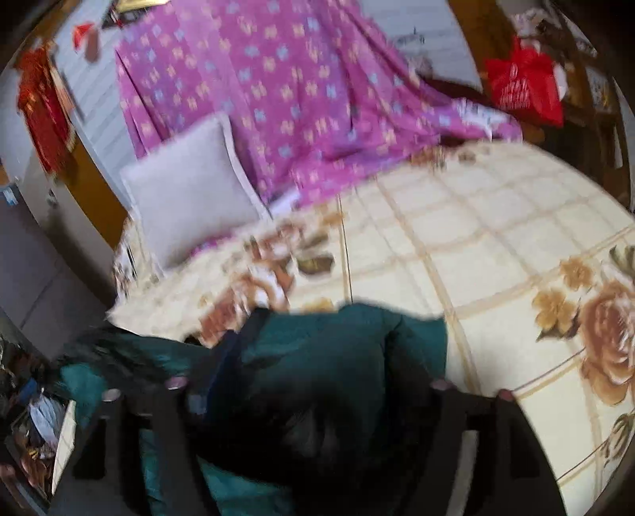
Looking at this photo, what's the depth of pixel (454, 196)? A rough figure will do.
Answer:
approximately 32 cm
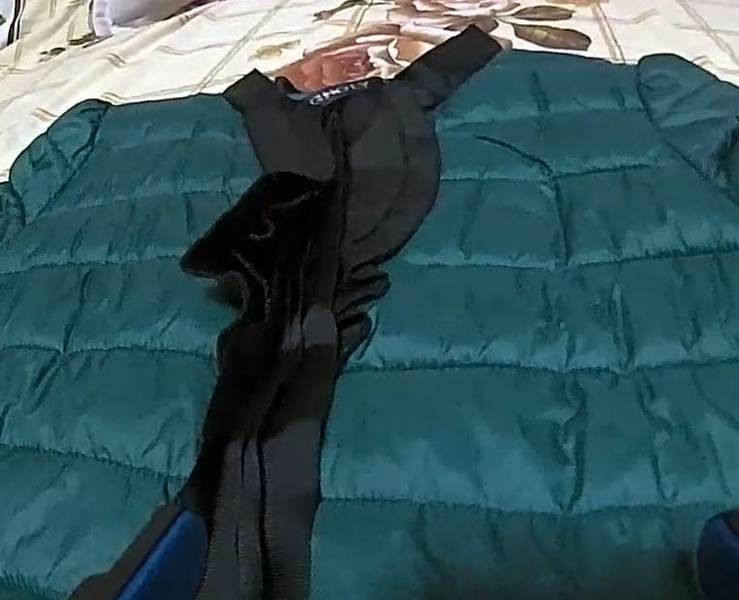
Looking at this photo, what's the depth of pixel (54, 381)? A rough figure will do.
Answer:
approximately 20 cm
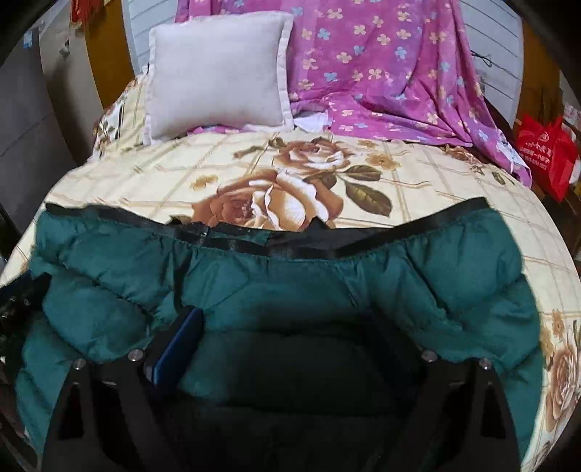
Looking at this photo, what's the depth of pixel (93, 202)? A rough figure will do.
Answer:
approximately 32 cm
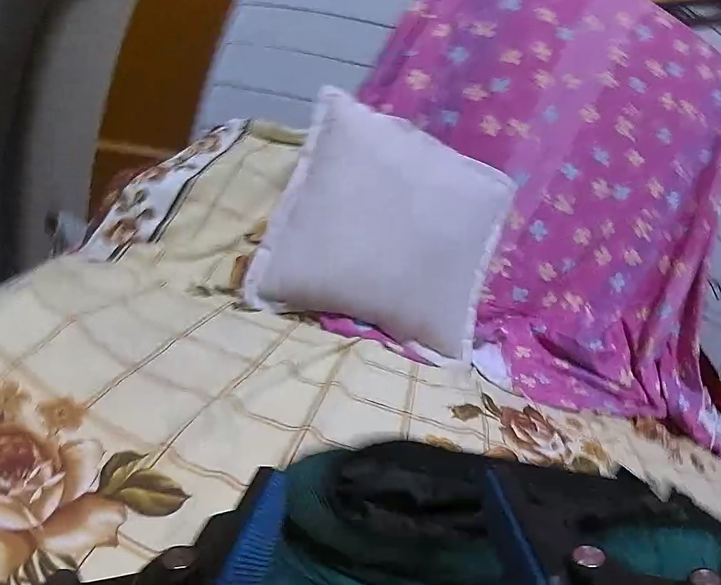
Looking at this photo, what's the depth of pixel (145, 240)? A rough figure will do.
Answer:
approximately 73 cm
